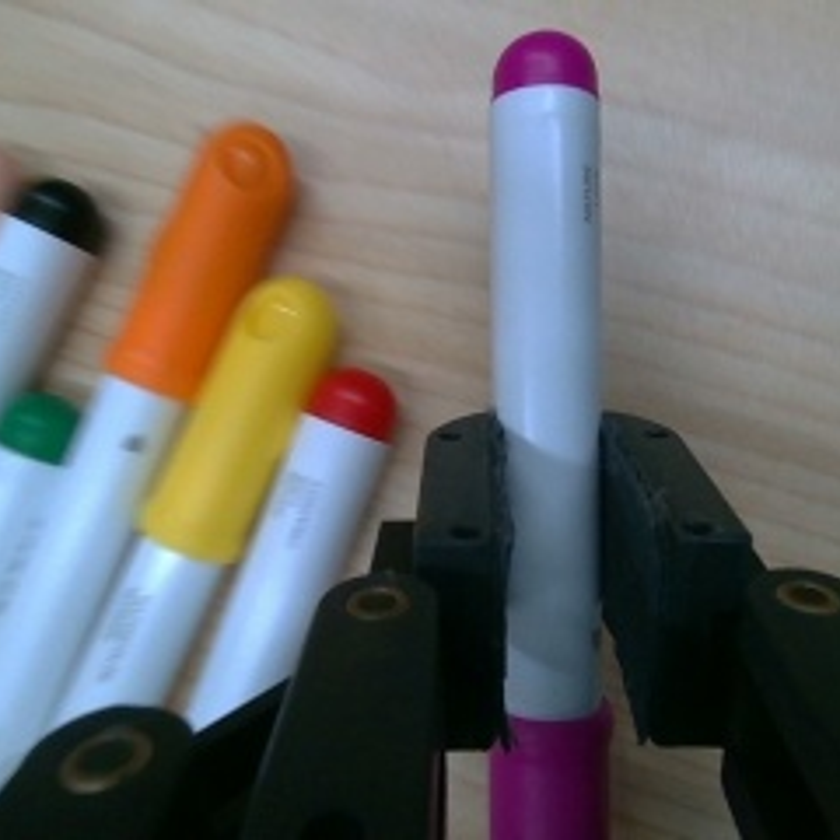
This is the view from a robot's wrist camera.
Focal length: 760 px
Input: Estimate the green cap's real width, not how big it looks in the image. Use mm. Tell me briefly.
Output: I'd say 11 mm.
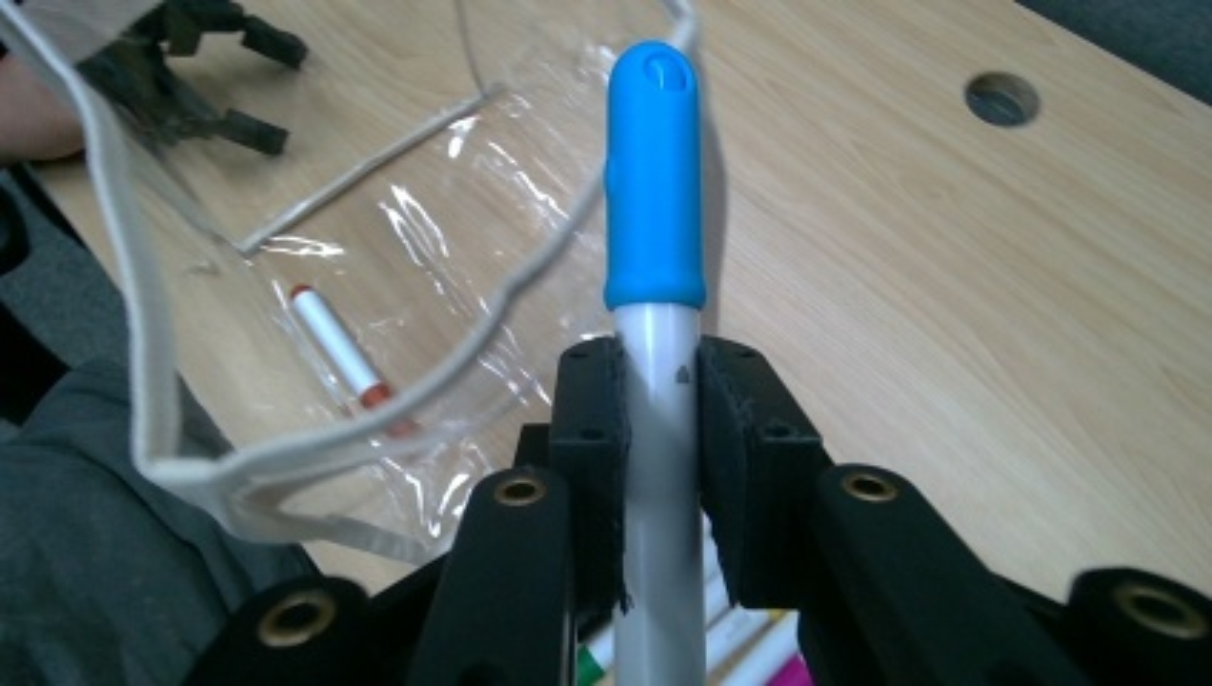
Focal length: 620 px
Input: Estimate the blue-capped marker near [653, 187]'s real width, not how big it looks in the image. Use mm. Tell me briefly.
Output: I'd say 17 mm.
